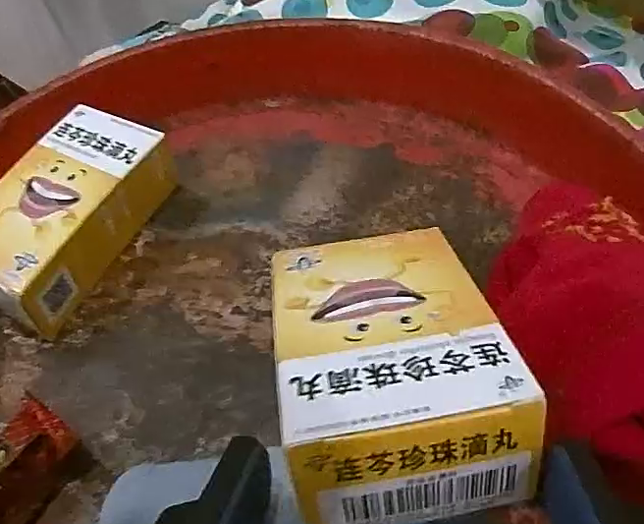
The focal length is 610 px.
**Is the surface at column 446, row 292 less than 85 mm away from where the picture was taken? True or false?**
false

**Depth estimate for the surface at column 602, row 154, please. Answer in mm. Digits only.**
197

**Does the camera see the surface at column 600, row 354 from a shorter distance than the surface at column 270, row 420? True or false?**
true

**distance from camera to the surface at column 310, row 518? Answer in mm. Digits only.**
116

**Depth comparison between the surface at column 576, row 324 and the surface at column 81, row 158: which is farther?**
surface at column 81, row 158

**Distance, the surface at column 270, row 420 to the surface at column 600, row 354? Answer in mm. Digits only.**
99

